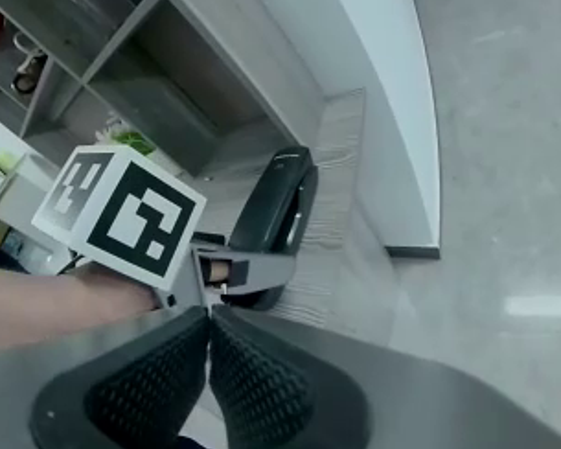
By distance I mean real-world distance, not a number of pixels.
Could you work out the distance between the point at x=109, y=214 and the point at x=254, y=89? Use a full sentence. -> The point at x=254, y=89 lies at a distance from the point at x=109, y=214 of about 0.223 m.
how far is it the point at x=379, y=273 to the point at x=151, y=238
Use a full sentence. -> distance from the point at x=379, y=273 to the point at x=151, y=238 is roughly 0.639 m
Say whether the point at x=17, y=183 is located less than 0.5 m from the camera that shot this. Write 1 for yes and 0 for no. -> 0
